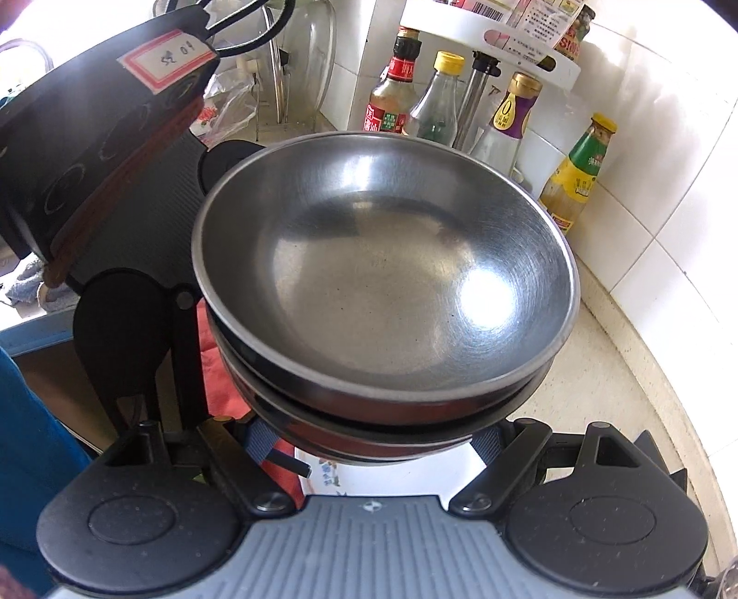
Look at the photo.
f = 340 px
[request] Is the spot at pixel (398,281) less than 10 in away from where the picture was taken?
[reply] yes
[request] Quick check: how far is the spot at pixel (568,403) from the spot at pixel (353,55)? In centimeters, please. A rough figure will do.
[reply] 62 cm
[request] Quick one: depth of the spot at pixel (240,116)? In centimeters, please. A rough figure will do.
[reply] 53 cm
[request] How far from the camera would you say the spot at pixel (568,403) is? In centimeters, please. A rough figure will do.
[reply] 36 cm
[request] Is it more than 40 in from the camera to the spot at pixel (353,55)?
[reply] no
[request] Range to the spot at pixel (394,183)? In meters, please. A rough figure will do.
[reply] 0.13 m
